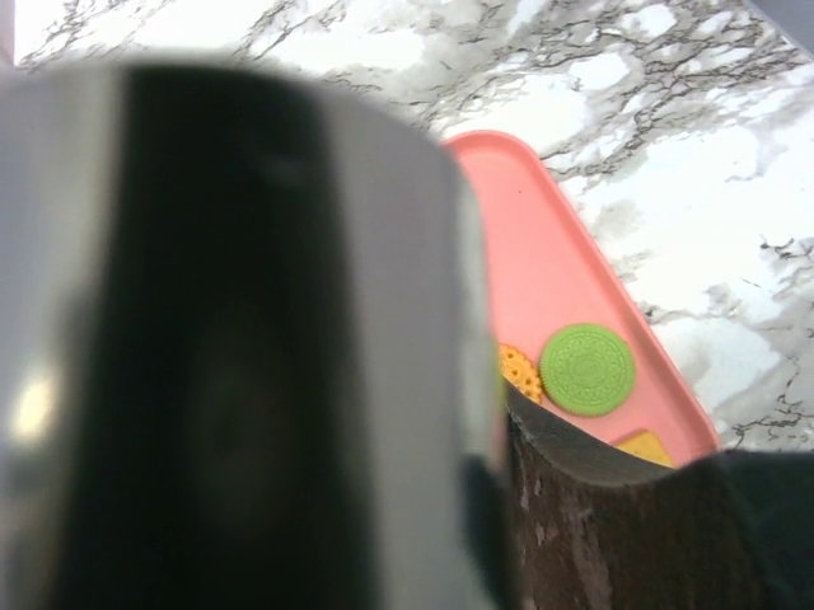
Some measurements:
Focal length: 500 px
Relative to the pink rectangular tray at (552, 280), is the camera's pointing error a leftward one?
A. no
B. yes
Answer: B
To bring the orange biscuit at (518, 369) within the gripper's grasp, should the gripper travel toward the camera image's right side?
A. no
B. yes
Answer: B
